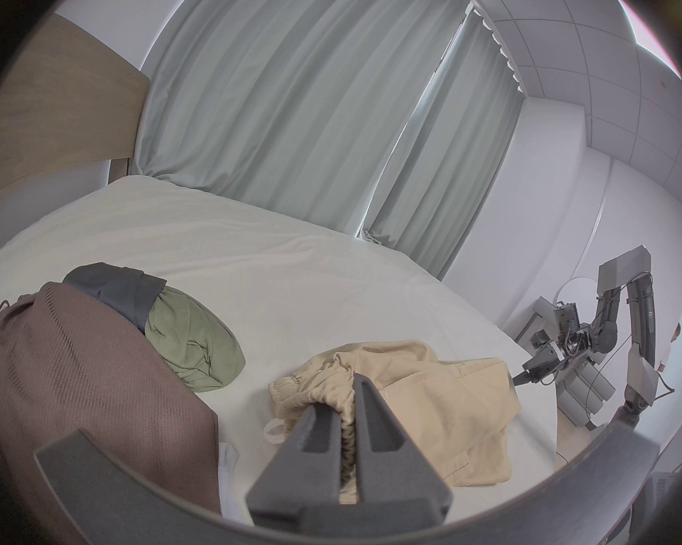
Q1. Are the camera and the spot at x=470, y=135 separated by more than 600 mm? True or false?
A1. true

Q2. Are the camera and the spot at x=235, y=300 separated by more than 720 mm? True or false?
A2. false

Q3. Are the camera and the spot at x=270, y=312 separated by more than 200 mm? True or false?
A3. true

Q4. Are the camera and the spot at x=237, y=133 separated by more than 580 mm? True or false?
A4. true

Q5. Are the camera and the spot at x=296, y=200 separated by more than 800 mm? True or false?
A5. true

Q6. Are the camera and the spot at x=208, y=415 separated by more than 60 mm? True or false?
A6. true

